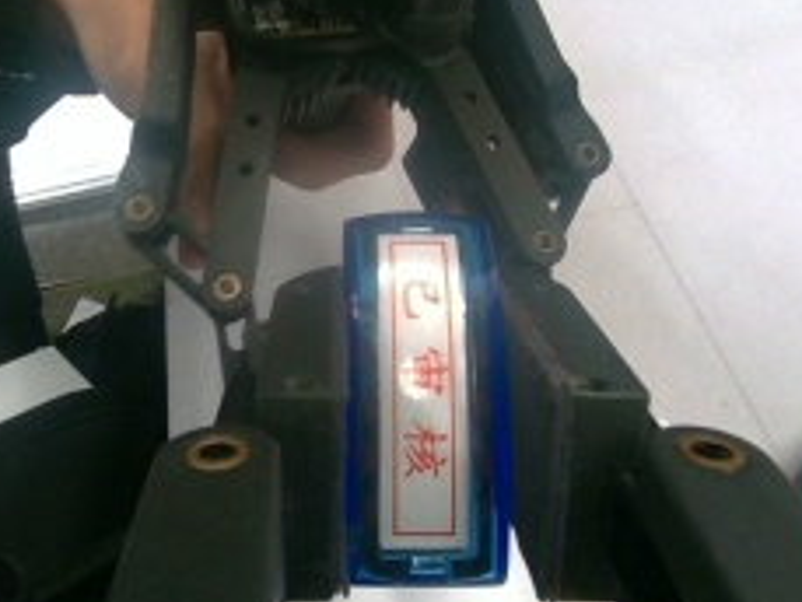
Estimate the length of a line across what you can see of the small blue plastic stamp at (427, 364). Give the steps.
Real size ≈ 4.2 cm
Endpoints: (425, 214), (430, 582)
Apparent size = √((430 - 425)² + (582 - 214)²) = 368 px
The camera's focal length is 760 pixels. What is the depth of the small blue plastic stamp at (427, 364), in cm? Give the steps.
Distance = focal length × real size / apparent size = 760 × 4.2 / 368 = 8.7 cm
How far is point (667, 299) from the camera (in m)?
0.288
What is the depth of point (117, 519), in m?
0.271
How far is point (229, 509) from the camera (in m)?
0.061
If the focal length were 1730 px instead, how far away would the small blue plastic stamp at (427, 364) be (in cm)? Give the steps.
Distance = focal length × real size / apparent size = 1730 × 4.2 / 368 = 19.7 cm
